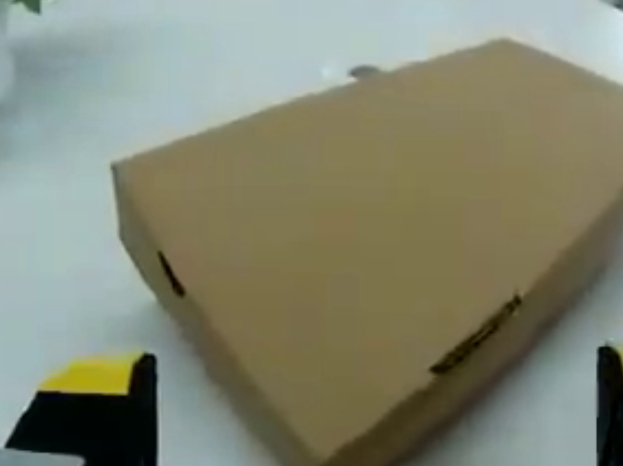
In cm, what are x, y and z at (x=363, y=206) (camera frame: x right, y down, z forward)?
(1.9, -1.0, 17.2)

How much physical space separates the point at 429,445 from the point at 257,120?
169 millimetres

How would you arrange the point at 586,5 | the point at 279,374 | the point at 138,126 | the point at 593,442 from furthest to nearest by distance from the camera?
the point at 586,5 > the point at 138,126 > the point at 593,442 > the point at 279,374

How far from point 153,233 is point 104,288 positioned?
0.402 feet

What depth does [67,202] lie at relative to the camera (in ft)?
1.040

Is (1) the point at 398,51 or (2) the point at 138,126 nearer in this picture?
(2) the point at 138,126

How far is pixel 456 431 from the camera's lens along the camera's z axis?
19.4cm

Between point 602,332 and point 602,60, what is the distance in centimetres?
48.3

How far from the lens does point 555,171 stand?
184mm

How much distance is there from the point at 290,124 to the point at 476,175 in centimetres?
8.8

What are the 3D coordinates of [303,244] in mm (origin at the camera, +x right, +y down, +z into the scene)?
(-3, 4, 158)

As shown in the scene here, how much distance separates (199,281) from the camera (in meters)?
0.146

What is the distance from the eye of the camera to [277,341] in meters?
0.130

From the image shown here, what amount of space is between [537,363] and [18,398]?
0.269 m

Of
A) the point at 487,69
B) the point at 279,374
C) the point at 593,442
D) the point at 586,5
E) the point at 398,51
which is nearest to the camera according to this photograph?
the point at 279,374

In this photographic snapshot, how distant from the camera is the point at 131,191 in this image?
179mm

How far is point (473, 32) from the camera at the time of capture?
23.15 inches

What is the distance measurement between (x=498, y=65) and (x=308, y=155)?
0.519 ft

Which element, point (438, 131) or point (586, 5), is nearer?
point (438, 131)

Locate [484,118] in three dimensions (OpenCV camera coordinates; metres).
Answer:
(0.086, -0.056, 0.218)

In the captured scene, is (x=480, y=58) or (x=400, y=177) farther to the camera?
(x=480, y=58)

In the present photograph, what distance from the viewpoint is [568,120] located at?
0.217 meters

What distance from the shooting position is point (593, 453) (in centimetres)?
17.3
